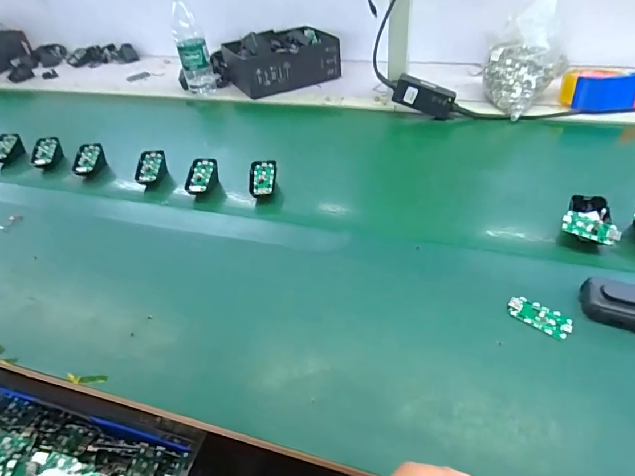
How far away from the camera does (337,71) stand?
1027mm

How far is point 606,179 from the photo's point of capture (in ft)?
2.81

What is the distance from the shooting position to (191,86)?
101.9cm

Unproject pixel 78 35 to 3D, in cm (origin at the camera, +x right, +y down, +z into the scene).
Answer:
(-80.0, -68.2, 140.5)

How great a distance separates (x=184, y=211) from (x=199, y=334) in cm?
19.1

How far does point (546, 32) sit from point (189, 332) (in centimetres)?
77.5

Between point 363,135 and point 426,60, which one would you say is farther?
point 426,60

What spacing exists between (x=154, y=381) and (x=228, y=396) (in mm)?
119

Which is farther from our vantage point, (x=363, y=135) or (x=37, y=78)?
(x=37, y=78)

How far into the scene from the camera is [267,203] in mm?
688

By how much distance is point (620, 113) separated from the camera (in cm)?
79.8

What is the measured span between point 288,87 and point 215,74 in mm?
200

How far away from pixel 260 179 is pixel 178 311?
0.789 ft

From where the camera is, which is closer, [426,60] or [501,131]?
[501,131]

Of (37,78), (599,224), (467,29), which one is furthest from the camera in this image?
(37,78)

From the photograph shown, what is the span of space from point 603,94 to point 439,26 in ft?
1.38

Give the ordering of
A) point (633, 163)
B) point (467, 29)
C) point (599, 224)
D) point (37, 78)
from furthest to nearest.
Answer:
point (37, 78) > point (467, 29) > point (633, 163) > point (599, 224)

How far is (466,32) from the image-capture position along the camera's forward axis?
1.01 m

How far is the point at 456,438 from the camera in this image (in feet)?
1.30

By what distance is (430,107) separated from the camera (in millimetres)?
825

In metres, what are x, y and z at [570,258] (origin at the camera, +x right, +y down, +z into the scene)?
(0.334, 0.027, 0.554)

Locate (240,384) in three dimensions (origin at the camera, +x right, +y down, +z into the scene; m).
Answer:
(-0.119, 0.226, 0.648)

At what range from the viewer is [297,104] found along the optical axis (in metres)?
0.95
